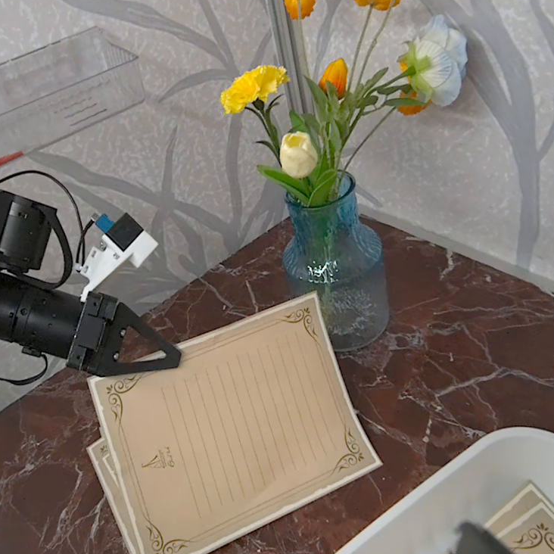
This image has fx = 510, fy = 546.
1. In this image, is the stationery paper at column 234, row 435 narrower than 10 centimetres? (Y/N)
N
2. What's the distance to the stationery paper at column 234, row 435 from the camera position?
53 centimetres.
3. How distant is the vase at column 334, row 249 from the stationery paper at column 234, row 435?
They're about 23 centimetres apart.
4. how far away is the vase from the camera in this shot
It's about 59 centimetres away.
